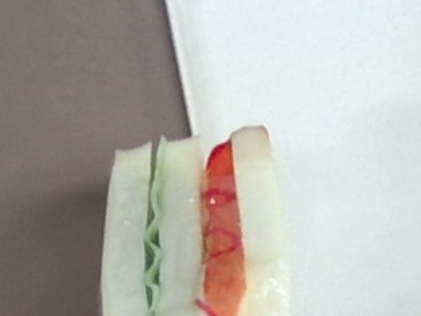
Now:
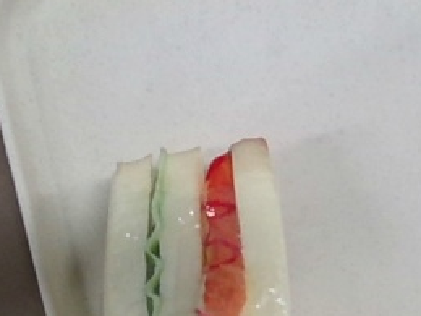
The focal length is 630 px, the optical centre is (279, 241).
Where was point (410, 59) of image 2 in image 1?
out of view
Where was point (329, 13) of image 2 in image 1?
out of view
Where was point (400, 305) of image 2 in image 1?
out of view
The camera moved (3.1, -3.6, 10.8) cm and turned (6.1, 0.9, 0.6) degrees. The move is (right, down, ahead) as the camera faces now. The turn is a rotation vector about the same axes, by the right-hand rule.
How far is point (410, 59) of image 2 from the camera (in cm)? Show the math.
Match in image 1: out of view, so can't triangulate
Estimated depth ≈ 22.5 cm
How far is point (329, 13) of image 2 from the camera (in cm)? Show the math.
Match in image 1: out of view, so can't triangulate
Estimated depth ≈ 21.9 cm
